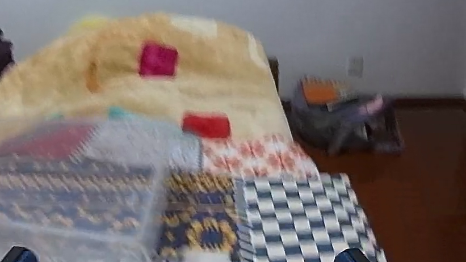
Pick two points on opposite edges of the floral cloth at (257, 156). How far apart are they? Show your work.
Actual size ≈ 16.0 cm
Edges: (202, 156), (307, 156)
Size in pixels = 307 - 202 = 105 px
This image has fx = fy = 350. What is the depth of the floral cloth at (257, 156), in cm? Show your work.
Distance = focal length · actual size / size in pixels = 350 · 16.0 / 105 = 53.3 cm
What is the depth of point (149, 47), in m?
0.765
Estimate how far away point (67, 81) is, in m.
0.756
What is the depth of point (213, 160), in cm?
50.6
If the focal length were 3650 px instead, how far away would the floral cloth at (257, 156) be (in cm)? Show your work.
Distance = focal length · actual size / size in pixels = 3650 · 16.0 / 105 = 556.2 cm
